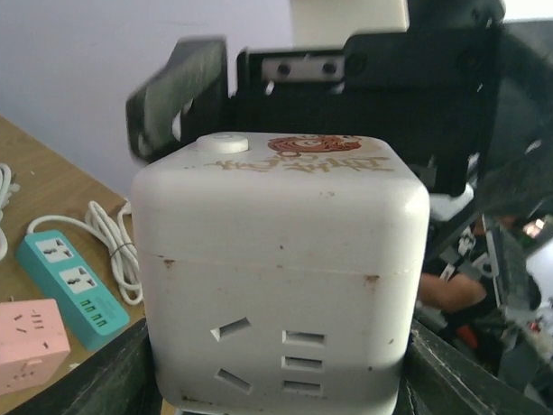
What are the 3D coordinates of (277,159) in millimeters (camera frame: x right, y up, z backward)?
(0, 10, -73)

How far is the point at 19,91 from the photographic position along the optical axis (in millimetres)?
639

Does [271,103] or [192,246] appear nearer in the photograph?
[192,246]

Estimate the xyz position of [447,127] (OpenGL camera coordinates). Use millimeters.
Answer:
(62, 29, -129)

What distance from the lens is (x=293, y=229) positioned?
0.061 meters

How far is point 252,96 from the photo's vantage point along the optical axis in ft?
0.486

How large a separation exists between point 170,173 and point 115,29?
2.166ft

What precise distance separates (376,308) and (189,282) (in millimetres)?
35

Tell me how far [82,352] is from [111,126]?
424mm

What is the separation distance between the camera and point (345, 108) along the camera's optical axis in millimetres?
137

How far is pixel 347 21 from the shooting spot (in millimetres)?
153

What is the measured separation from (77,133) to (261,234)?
725 millimetres

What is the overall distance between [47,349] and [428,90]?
35.9 centimetres

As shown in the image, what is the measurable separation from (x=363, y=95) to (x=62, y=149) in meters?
0.707

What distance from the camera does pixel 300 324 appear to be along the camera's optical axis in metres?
0.067

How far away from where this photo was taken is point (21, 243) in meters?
0.440

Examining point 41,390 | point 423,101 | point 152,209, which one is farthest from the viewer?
point 41,390

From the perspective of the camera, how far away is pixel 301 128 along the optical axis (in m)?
0.144

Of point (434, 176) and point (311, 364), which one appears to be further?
point (434, 176)

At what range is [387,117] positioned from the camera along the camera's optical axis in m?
0.133

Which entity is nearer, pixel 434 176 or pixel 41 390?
pixel 434 176

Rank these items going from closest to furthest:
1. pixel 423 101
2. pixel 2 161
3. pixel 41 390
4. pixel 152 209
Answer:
1. pixel 152 209
2. pixel 423 101
3. pixel 41 390
4. pixel 2 161

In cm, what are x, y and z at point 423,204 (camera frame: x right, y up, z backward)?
(2.5, 0.1, -6.1)
